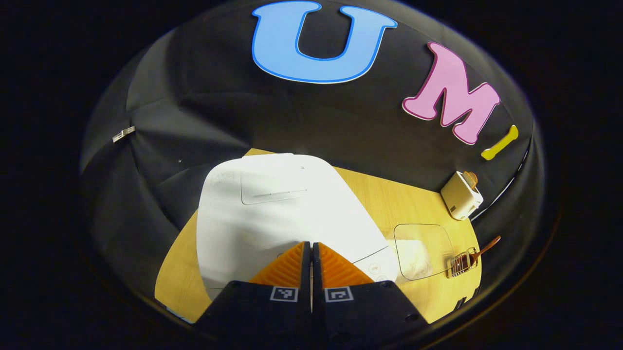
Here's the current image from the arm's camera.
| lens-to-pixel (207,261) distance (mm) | 124 |
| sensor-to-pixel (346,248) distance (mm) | 167 |
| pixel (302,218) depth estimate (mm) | 199 |
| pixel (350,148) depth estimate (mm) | 492 |
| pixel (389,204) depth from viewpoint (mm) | 511 |
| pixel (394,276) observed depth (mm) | 133 |
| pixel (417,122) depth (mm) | 344 |
